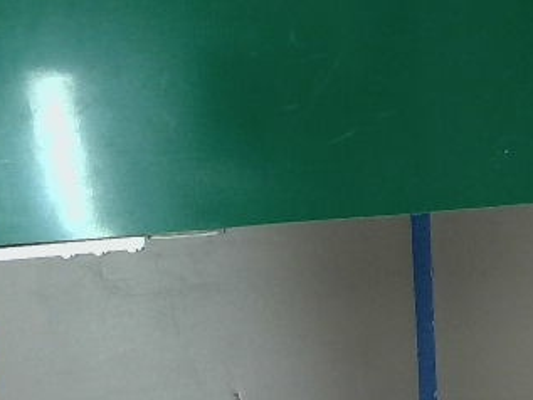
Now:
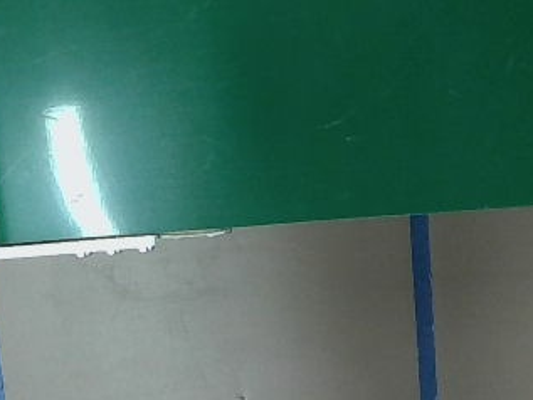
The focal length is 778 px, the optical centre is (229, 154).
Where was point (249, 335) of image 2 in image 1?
[243, 331]
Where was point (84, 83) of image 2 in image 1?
[66, 74]
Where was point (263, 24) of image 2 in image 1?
[257, 12]
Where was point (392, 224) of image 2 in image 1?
[389, 220]
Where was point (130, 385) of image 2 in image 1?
[120, 383]
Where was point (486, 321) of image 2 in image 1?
[488, 316]
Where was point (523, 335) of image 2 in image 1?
[526, 329]
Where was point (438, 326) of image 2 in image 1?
[438, 321]
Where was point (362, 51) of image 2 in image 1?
[363, 40]
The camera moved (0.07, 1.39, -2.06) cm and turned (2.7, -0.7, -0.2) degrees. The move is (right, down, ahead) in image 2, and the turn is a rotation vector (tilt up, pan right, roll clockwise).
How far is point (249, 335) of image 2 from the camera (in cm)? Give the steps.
Same point in image 1: (243, 331)
Lens distortion: small
Corrected for the turn = (243, 331) rotated by (-2.7, 0.7, 0.2) degrees = (252, 370)
Parallax in y = 370 − 335 = 35 px
Pixels from centre = 370 − 154 = 216 px
Depth = (focal length × move down − pixels from centre × move ahead) ÷ parallax = (778 × 1.39 − 216 × (-2.06)) ÷ 35 = (1081.42 − (-444.96)) ÷ 35 = 1526.38 ÷ 35 = 43.6 cm
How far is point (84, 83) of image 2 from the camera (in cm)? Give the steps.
Same point in image 1: (66, 74)
Lens distortion: small
Corrected for the turn = (66, 74) rotated by (-2.7, 0.7, 0.2) degrees = (77, 111)
Parallax in y = 111 − 83 = 28 px
Pixels from centre = 111 − 154 = -43 px
Depth = (focal length × move down − pixels from centre × move ahead) ÷ parallax = (778 × 1.39 − (-43) × (-2.06)) ÷ 28 = (1081.42 − 88.58) ÷ 28 = 992.84 ÷ 28 = 35.5 cm
